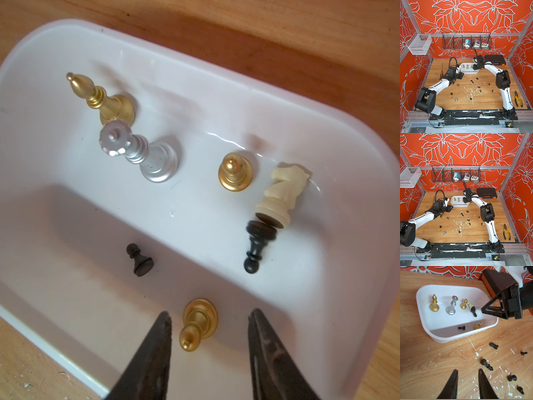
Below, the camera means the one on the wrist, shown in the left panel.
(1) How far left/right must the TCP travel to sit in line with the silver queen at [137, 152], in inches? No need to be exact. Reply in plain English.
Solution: Measured left/right from the fingertips, the silver queen at [137, 152] sits 2 inches left.
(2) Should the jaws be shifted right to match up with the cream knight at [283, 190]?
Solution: Yes
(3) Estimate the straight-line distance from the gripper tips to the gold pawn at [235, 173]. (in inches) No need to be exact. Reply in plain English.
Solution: Straight-line range from the fingertips to the gold pawn at [235, 173]: 3 inches.
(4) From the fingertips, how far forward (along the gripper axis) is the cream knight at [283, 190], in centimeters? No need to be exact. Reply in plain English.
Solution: The along-axis distance from the fingertips to the cream knight at [283, 190] works out to 8 centimeters.
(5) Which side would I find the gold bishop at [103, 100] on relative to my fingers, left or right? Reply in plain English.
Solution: The lateral correction needed for the gold bishop at [103, 100] is to the left.
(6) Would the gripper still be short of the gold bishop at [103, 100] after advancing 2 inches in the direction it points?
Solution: Yes
